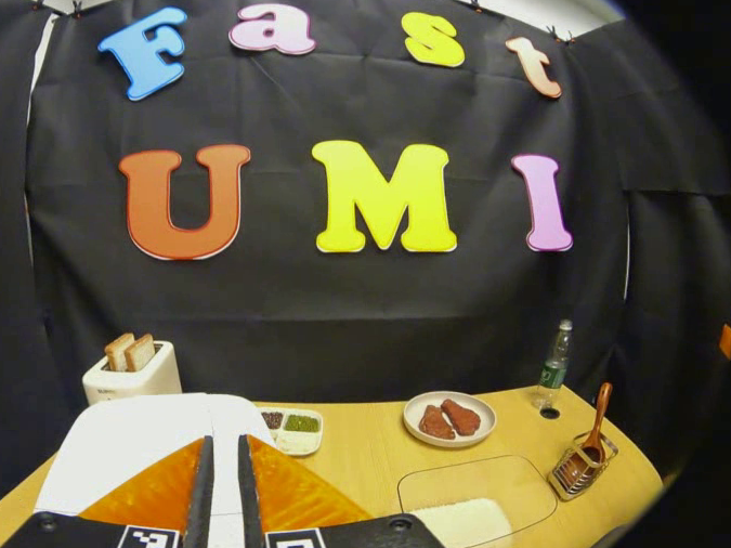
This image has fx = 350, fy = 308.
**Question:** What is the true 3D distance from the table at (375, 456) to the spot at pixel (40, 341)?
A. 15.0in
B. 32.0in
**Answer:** B

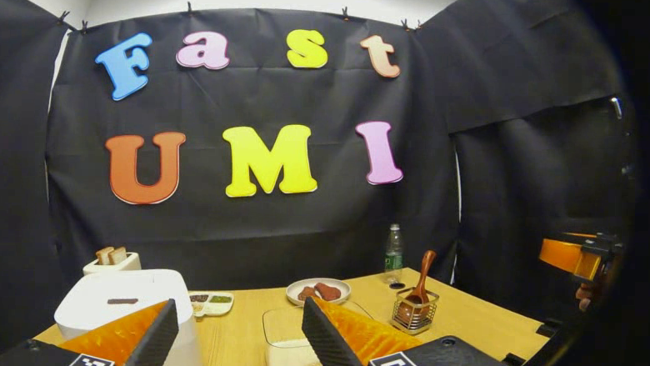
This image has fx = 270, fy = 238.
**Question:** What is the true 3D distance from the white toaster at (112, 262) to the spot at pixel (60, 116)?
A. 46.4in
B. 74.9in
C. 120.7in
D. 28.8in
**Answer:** D

